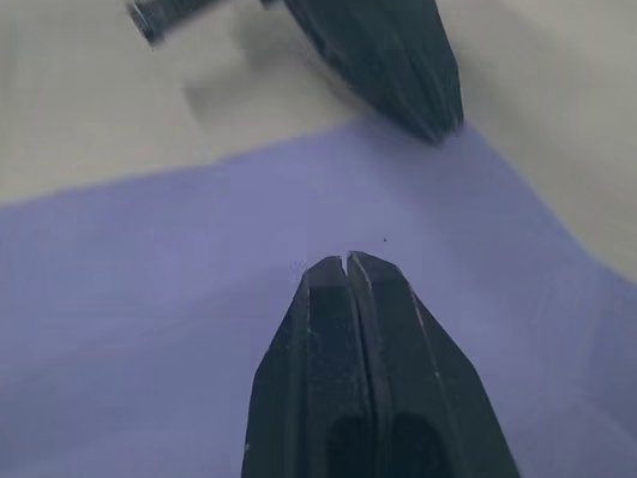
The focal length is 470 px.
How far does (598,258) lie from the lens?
11.5 cm

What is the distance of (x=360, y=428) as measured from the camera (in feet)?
0.193

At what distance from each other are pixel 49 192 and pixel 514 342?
5.40 inches

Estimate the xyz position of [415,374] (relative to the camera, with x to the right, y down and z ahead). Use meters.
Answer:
(0.013, 0.018, 0.063)

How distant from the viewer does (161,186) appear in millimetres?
140

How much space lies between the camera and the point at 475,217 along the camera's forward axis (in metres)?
0.124

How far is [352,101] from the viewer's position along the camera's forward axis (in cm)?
15.4

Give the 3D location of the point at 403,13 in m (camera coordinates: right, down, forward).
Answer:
(0.023, -0.060, 0.124)

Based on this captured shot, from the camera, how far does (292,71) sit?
167 mm

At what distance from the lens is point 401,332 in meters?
0.069

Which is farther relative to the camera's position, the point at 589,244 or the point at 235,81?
the point at 235,81

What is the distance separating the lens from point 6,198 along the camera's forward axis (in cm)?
14.3

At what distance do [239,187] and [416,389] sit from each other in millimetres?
91

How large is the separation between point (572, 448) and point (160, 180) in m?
0.124

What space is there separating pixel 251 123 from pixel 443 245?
7.5 cm

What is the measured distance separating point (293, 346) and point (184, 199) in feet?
0.270

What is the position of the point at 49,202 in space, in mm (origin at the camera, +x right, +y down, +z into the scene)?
(-82, -11, 140)

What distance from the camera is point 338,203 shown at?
0.130 m

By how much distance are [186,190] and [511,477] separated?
0.368 feet

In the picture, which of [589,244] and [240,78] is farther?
[240,78]
